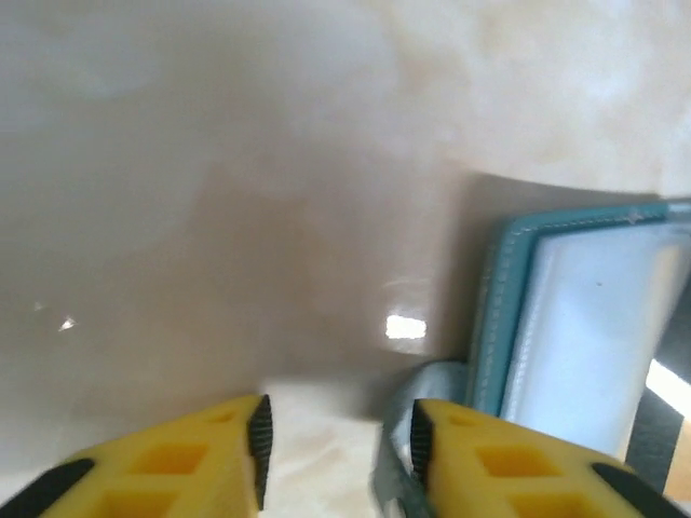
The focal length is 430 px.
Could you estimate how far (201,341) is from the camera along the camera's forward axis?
0.287ft

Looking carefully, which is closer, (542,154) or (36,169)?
(36,169)

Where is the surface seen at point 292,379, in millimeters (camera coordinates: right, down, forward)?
(-11, 27, 97)

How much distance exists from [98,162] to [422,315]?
7.4cm

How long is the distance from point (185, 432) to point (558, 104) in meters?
0.099

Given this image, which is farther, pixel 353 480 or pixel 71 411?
pixel 353 480

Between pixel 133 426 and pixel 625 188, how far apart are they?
128mm

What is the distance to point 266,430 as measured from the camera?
0.092 m

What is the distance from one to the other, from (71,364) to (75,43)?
2.25 inches

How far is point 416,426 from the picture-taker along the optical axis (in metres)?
0.090

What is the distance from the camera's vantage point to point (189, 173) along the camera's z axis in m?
0.075

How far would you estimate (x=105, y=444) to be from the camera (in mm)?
68

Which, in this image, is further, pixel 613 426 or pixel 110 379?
pixel 613 426

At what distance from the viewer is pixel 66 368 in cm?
8.2

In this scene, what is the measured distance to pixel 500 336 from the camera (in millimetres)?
91

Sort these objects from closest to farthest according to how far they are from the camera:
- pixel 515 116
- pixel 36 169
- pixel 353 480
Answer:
1. pixel 36 169
2. pixel 515 116
3. pixel 353 480

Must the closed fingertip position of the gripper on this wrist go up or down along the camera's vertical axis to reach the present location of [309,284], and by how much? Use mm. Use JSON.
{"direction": "up", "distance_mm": 30}

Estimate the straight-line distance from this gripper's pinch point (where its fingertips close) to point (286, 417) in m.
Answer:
0.015

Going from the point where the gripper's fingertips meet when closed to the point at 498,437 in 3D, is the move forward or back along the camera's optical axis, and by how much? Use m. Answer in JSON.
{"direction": "back", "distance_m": 0.022}

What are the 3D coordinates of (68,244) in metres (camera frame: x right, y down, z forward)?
(-0.047, -0.003, 0.074)

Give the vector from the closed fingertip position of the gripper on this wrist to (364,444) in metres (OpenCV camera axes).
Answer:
(0.006, 0.013, 0.017)

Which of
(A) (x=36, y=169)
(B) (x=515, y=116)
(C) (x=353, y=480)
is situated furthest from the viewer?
(C) (x=353, y=480)

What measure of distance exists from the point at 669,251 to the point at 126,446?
0.128 m

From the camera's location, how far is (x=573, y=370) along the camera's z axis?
0.344ft

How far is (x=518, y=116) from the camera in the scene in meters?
0.089

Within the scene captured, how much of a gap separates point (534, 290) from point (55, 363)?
9.8 cm

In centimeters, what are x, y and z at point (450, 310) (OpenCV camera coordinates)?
(2.7, 1.2, 10.3)
